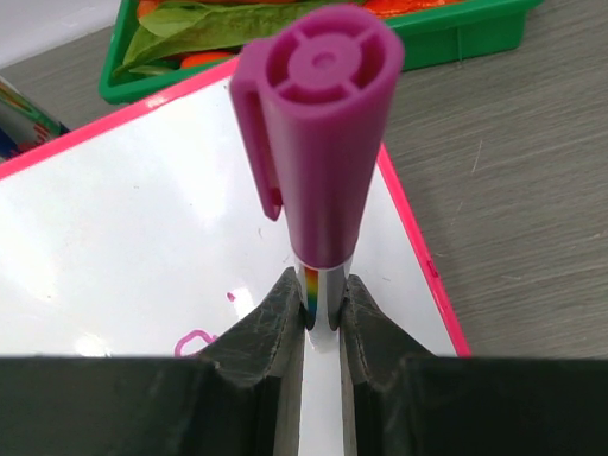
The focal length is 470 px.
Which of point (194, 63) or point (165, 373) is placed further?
point (194, 63)

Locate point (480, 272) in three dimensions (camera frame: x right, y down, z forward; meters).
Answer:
(0.116, 0.029, 0.298)

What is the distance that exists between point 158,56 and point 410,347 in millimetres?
400

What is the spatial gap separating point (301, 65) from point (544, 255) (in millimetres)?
293

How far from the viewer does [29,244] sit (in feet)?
0.66

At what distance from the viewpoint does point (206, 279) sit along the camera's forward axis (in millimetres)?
197

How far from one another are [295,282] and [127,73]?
37.1cm

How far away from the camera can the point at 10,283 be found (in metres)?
0.20

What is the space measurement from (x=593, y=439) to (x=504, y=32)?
0.37 meters

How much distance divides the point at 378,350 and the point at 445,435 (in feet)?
0.17

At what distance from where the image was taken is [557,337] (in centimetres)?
26.7

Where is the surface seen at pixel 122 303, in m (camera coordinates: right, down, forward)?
(-0.076, 0.032, 0.200)

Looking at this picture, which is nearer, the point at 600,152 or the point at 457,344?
the point at 457,344

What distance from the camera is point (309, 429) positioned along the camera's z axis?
198mm

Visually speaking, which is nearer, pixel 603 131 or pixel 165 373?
pixel 165 373

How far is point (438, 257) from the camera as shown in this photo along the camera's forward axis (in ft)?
1.02

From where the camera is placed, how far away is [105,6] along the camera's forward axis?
22.58 inches

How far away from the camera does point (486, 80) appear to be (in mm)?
356

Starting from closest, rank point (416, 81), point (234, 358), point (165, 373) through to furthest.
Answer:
point (165, 373) < point (234, 358) < point (416, 81)

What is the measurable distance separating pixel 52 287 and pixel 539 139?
1.025 feet

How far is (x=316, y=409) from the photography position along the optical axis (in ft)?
0.65

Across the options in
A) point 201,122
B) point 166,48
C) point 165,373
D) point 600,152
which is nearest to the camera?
point 165,373

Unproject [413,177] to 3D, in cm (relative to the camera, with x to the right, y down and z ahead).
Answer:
(8.2, -3.8, 34.3)
